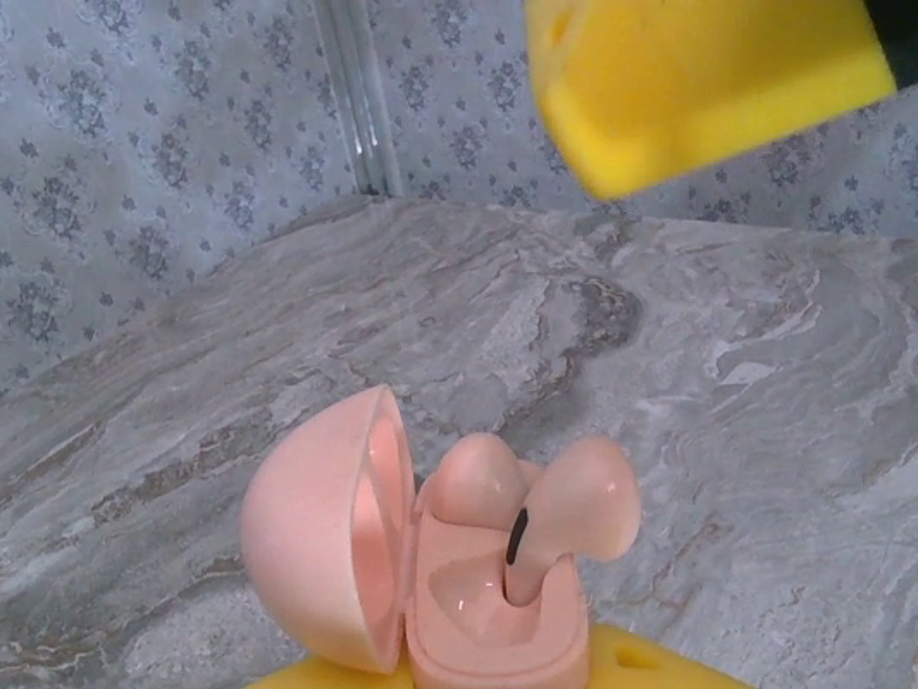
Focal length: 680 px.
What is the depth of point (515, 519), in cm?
9.0
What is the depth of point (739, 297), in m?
0.49
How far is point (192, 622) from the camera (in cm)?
31.5
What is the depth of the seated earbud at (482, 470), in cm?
9.6
